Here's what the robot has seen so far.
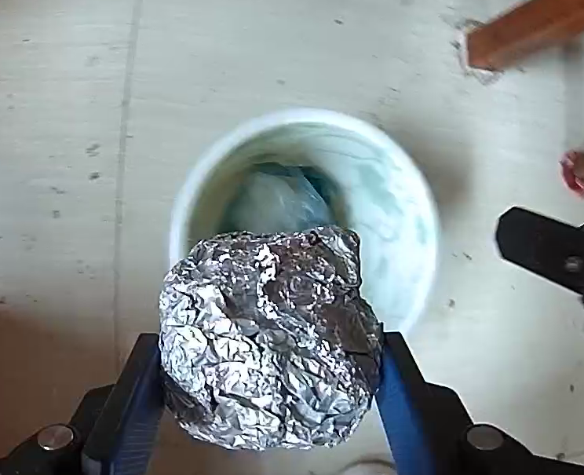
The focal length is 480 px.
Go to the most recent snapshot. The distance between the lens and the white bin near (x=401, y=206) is 0.351 m.
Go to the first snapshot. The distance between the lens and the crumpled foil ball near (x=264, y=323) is 0.105 m.
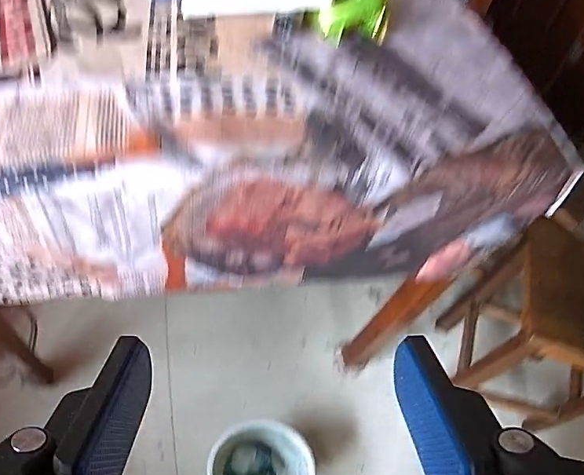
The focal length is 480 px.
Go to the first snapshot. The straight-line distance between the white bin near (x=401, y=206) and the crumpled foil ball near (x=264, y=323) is 0.264 m.
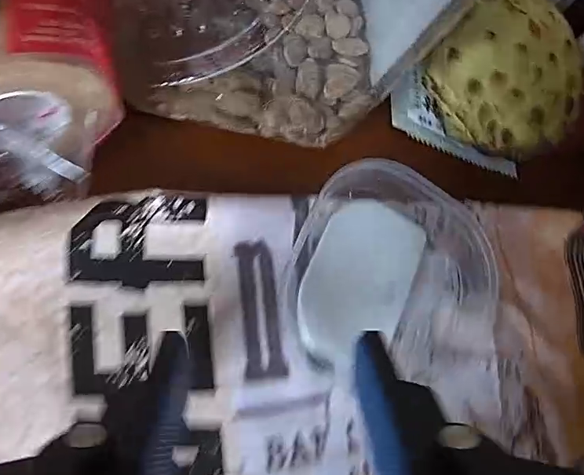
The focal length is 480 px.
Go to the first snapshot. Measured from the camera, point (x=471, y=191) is 0.536 m away.
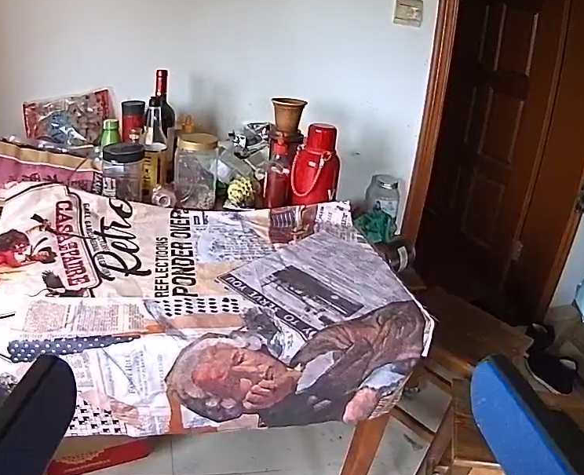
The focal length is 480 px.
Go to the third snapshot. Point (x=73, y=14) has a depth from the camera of 0.092 m.
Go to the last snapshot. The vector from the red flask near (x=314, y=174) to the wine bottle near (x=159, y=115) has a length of 0.378 m.
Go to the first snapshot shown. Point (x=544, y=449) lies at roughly 0.589 m from the camera.
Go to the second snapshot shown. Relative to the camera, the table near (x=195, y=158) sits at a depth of 0.356 m.
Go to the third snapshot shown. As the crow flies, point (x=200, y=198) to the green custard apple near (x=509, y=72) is 0.120 m.
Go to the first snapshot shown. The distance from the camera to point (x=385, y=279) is 0.378 m.
